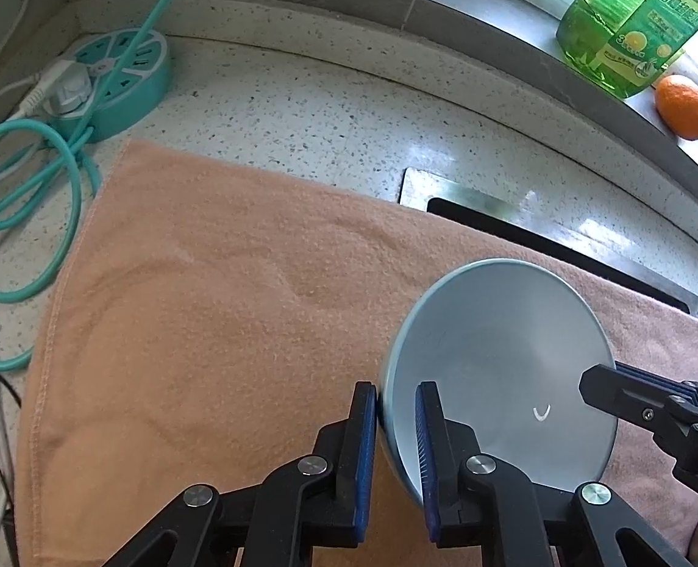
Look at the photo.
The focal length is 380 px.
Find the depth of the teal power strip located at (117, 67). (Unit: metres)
0.186 m from the camera.
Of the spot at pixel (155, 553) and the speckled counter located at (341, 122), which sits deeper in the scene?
The speckled counter located at (341, 122), I'd say.
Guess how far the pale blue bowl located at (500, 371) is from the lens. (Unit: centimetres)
Close to 15.0 cm.
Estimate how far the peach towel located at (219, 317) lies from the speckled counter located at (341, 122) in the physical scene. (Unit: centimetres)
roughly 18.0 cm
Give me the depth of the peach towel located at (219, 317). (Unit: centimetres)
16.8 cm, roughly.
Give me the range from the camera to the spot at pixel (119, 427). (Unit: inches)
I'd say 5.5 in.
